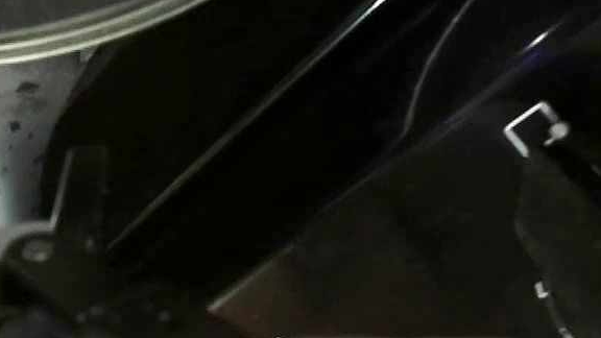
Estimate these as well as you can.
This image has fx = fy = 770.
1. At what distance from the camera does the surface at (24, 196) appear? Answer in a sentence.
Along the camera's viewing axis, the surface at (24, 196) is 319 mm out.
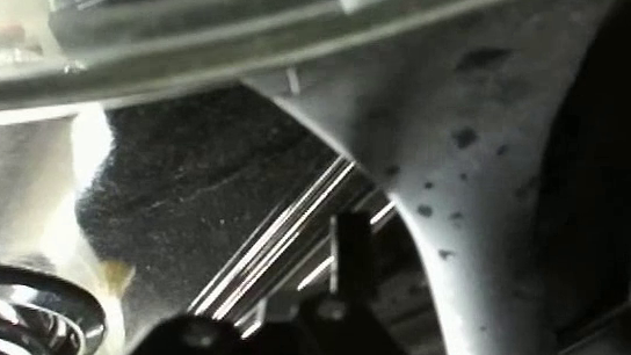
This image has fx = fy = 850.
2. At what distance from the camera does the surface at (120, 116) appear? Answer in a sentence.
Along the camera's viewing axis, the surface at (120, 116) is 257 mm out.
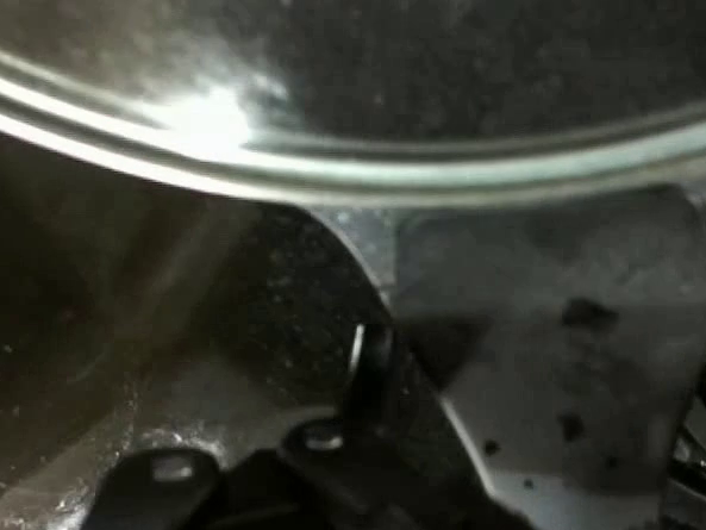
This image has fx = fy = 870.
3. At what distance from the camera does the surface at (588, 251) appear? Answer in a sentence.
Along the camera's viewing axis, the surface at (588, 251) is 134 mm out.
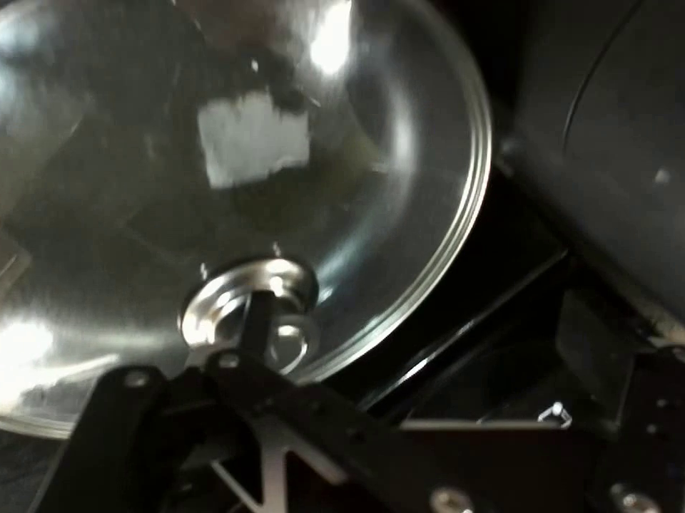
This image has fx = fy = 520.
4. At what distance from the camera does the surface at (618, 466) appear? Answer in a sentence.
Along the camera's viewing axis, the surface at (618, 466) is 78 mm out.
